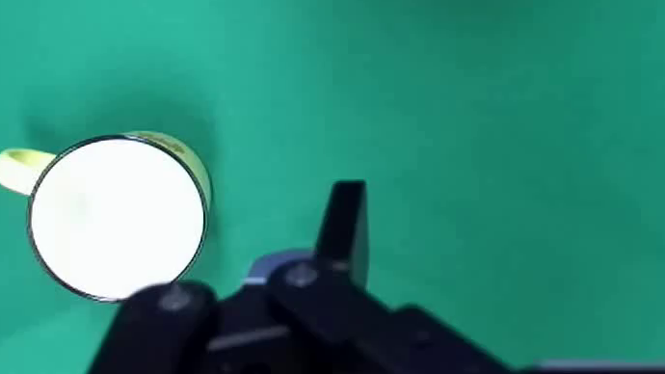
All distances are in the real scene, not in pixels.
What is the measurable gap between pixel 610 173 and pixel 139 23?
362 mm

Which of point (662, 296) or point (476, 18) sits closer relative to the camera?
point (476, 18)

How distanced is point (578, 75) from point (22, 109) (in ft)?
1.279

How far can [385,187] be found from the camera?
520 mm

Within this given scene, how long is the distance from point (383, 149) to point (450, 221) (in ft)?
0.247

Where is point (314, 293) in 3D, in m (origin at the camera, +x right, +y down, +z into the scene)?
(-0.002, 0.016, 0.114)

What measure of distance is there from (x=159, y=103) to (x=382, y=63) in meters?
0.155

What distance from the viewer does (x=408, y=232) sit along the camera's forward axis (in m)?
0.527

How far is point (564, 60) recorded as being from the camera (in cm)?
51.5

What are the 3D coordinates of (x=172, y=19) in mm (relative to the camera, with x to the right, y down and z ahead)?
(-106, -113, 488)

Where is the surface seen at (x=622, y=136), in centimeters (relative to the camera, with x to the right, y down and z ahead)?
(22.6, -3.9, 52.9)

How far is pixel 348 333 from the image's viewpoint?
9.7 centimetres

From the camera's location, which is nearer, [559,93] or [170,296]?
[170,296]

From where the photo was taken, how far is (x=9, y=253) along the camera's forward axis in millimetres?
507

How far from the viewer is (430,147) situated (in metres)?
0.518

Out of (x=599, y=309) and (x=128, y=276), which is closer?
(x=128, y=276)

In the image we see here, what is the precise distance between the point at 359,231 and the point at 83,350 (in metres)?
0.431

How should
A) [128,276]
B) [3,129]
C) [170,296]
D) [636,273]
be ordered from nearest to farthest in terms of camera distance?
1. [170,296]
2. [128,276]
3. [3,129]
4. [636,273]

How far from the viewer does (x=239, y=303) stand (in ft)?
0.397

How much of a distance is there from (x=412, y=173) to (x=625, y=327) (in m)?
0.218

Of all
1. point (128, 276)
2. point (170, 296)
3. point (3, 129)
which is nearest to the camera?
point (170, 296)

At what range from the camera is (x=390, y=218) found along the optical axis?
52.4 centimetres

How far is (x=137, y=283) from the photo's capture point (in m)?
0.440
